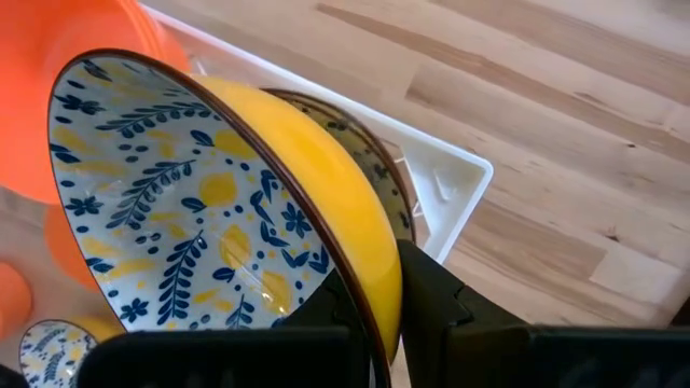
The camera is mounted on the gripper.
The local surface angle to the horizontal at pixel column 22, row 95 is 44°.
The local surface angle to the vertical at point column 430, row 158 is 57°.
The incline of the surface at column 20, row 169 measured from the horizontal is 51°.
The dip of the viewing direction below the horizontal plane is 75°.
